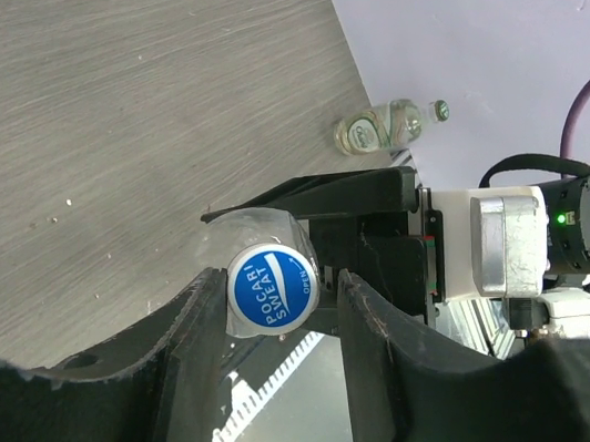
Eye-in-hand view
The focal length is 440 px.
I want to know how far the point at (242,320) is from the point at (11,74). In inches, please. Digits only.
14.3

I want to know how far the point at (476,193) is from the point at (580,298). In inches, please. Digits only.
2.5

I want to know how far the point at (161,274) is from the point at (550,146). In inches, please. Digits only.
23.7

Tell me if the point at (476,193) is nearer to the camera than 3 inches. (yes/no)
no

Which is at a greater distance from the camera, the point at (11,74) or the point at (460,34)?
point at (460,34)

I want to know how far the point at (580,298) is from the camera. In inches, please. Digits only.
7.2

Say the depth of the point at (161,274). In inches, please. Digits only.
17.8

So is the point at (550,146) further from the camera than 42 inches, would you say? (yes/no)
no

